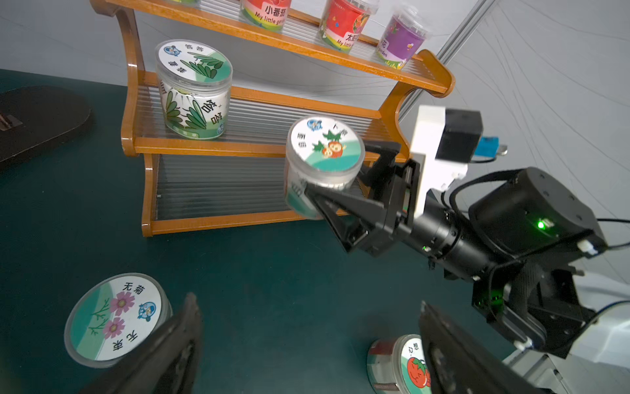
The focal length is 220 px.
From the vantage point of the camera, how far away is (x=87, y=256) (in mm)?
316

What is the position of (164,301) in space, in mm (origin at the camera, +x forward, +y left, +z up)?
(254, 169, -120)

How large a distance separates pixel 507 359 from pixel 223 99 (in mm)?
742

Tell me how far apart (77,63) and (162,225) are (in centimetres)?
40.1

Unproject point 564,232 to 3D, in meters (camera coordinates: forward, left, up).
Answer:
(0.163, -0.188, -0.030)

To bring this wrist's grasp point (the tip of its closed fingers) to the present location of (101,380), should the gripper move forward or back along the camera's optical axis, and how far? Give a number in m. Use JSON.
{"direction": "back", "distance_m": 0.040}

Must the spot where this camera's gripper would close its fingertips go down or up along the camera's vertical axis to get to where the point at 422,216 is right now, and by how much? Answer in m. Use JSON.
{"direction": "up", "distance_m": 0.027}

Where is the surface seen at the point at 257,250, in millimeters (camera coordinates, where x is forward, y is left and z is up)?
(412, 101, -104)

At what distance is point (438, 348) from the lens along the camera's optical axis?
0.272ft

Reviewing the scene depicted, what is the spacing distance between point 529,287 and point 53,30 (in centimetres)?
79.0

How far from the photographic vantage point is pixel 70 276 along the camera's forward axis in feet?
0.980

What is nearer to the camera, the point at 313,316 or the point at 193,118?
the point at 193,118

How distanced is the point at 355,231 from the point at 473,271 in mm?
119

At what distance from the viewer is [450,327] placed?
0.255 feet

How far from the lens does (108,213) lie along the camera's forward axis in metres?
0.355

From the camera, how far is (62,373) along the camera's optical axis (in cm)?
25.4

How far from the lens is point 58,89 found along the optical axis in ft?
1.360

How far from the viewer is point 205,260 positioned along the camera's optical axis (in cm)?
37.1

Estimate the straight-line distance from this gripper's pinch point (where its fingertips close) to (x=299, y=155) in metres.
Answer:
0.139

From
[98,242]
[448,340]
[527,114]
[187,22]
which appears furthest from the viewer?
[527,114]

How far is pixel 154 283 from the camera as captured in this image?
0.848ft

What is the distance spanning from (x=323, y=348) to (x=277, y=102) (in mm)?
407

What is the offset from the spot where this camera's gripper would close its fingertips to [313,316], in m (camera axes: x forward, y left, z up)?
(0.292, -0.004, -0.156)

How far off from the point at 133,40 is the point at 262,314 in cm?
39.9

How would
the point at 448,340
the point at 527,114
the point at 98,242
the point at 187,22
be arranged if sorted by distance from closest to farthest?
the point at 448,340 < the point at 187,22 < the point at 98,242 < the point at 527,114

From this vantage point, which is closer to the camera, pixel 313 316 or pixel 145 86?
pixel 145 86

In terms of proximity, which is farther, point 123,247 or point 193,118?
point 123,247
